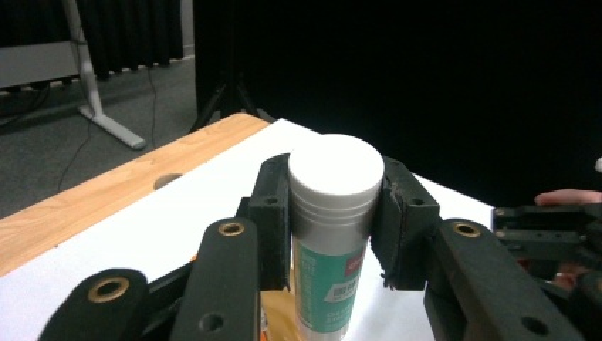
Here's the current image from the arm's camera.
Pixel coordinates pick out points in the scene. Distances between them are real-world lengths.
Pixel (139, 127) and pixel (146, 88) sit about 491 millimeters from each other.
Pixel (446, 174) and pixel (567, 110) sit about 355 millimeters from each other.
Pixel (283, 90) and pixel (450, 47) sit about 657 millimeters from each other.
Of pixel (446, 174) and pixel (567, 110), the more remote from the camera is pixel (446, 174).
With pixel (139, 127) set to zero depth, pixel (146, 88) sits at 363 millimeters.
